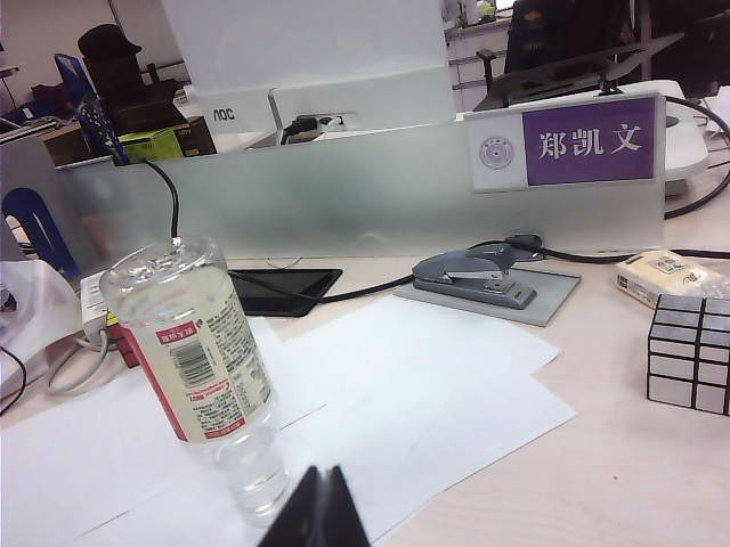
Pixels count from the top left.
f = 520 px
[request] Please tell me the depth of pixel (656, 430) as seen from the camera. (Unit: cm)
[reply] 35.3 centimeters
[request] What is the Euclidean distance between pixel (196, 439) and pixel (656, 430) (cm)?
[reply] 29.9 centimeters
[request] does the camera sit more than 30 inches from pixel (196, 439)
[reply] No
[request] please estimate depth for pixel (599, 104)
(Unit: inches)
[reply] 19.4 inches
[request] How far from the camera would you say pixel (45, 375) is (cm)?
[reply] 61.1 centimeters
